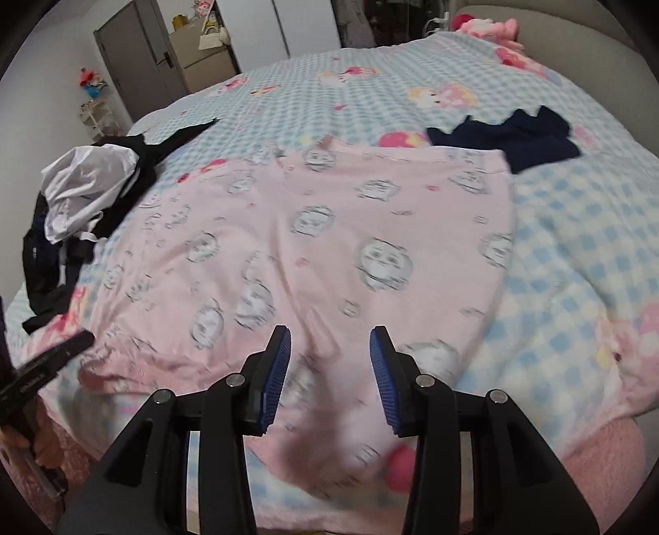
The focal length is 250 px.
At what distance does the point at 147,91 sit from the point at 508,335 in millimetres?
3303

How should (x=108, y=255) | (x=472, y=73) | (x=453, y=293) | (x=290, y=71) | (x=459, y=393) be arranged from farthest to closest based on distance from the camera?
(x=290, y=71)
(x=472, y=73)
(x=108, y=255)
(x=453, y=293)
(x=459, y=393)

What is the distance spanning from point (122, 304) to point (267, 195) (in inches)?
8.65

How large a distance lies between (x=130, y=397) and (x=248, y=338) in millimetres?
149

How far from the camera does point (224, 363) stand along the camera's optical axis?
6.63 inches

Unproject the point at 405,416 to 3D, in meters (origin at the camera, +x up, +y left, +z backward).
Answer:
(-0.045, -0.024, -0.066)

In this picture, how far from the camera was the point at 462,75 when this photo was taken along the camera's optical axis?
1.323ft

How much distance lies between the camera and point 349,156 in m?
0.285

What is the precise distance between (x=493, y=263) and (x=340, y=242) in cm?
12.2

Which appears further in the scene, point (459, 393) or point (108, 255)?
point (108, 255)

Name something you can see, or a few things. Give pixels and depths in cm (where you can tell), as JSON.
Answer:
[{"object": "checked bed cover", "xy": [371, 82], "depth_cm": 52.0}, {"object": "door", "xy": [135, 70]}, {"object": "small dark navy garment", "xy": [514, 135], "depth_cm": 24.3}, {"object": "pink garment", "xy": [329, 229], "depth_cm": 21.8}]

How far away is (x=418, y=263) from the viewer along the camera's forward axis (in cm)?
17.4

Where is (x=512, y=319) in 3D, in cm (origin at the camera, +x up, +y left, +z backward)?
(-3.4, -12.4, -13.5)

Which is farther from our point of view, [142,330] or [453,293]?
[142,330]

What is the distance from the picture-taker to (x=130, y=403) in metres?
0.161

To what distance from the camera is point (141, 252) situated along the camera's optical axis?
10.80 inches

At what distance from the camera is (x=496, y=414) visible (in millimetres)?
57

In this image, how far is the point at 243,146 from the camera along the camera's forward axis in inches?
16.24
